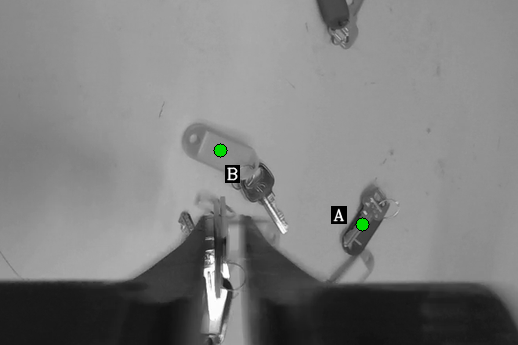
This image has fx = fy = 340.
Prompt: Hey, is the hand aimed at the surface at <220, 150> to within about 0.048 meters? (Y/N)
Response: Y.

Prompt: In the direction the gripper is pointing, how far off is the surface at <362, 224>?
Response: The surface at <362, 224>: 0.061 meters.

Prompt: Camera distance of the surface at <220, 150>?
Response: The surface at <220, 150> sits about 0.208 meters away.

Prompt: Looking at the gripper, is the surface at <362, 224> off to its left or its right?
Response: For the surface at <362, 224>, it's right.

